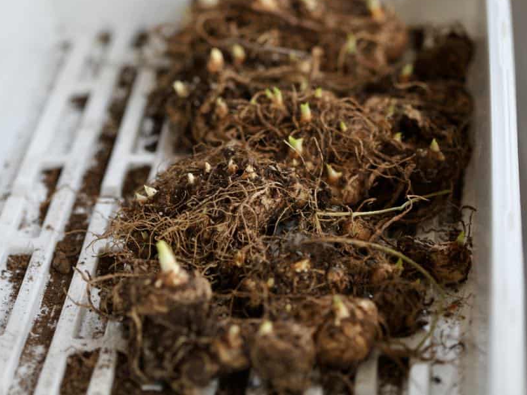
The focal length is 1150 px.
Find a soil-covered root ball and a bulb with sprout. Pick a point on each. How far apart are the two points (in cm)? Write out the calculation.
Soil-covered root ball: at (280, 40), depth ≈ 63.4 cm
Bulb with sprout: at (167, 316), depth ≈ 47.1 cm
Offset across the image ≈ 14.1 cm
Depth offset = 63.4 − 47.1 = 16.3 cm
Total distance = √(offset across the image² + depth offset²) = √(14.1² + 16.3²) = 21.6 cm
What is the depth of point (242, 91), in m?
0.594
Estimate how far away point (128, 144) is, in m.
0.610
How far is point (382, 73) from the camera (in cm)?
61.6
